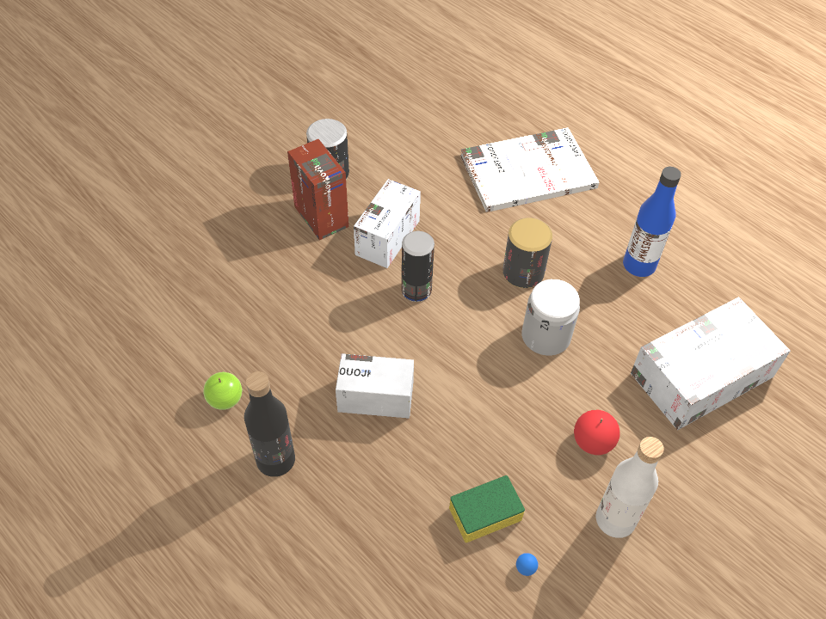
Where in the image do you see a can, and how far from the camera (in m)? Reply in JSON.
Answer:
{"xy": [527, 252], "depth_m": 1.514}

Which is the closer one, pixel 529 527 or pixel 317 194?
pixel 529 527

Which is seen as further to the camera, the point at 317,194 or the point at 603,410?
the point at 317,194

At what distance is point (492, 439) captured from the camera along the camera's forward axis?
1424mm

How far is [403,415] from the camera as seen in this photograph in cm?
143.7

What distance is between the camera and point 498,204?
5.550 ft

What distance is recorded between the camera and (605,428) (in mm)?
1368

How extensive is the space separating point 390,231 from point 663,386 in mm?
520

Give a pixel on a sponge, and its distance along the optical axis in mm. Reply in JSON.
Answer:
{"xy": [486, 508], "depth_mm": 1314}

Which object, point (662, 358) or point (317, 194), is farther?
point (317, 194)

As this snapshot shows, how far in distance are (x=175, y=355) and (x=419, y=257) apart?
1.425 ft

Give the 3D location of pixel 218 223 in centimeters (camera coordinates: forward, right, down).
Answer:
(167.4, -35.8, -15.9)

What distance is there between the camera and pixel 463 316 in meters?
1.560

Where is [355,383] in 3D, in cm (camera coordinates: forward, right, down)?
(139.7, -8.8, 11.4)

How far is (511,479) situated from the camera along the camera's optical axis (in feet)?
4.544

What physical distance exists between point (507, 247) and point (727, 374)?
0.412 m

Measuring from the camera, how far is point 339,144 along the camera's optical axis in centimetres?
165.0

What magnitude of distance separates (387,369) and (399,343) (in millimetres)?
119

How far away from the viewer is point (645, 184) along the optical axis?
174.9cm
